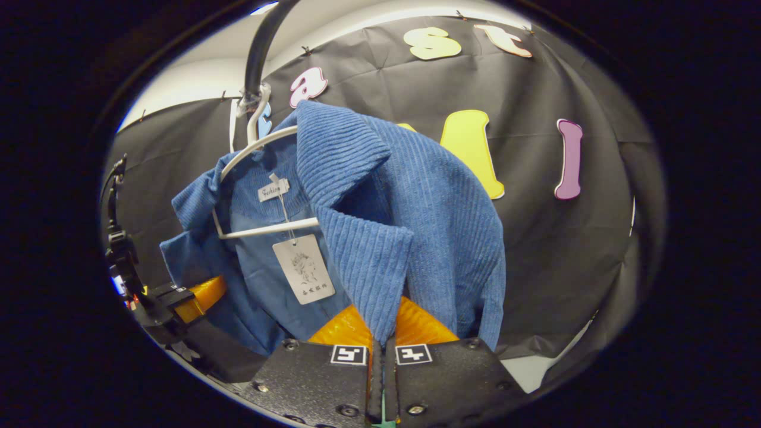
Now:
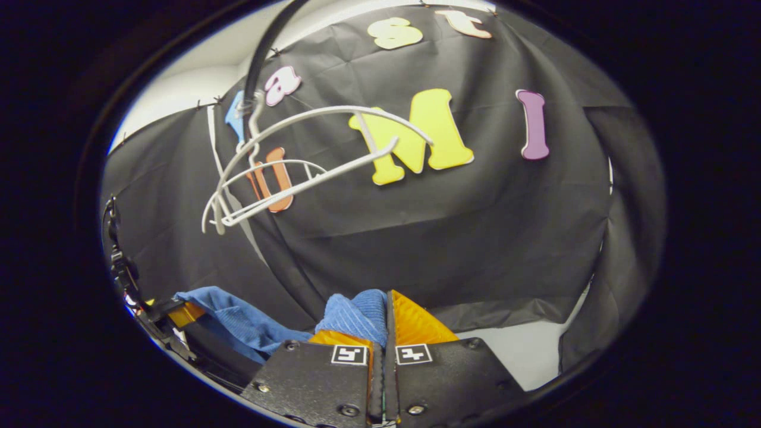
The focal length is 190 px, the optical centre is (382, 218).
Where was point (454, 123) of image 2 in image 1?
[489, 151]
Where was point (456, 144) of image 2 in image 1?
[488, 176]
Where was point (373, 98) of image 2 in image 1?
[403, 113]
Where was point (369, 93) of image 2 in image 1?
[399, 107]
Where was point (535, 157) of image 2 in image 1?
[566, 197]
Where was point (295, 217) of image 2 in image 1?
hidden
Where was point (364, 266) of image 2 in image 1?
hidden
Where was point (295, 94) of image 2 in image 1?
[320, 99]
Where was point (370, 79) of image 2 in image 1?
[403, 92]
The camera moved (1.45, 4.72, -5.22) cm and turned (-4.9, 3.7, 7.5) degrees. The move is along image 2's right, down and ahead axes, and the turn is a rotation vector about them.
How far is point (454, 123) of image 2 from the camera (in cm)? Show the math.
In image 1: (489, 151)
Lens distortion: too large to triangulate
Estimated depth ≈ 47.5 cm
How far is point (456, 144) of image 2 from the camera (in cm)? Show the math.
In image 1: (488, 176)
Lens distortion: too large to triangulate
Estimated depth ≈ 50.0 cm
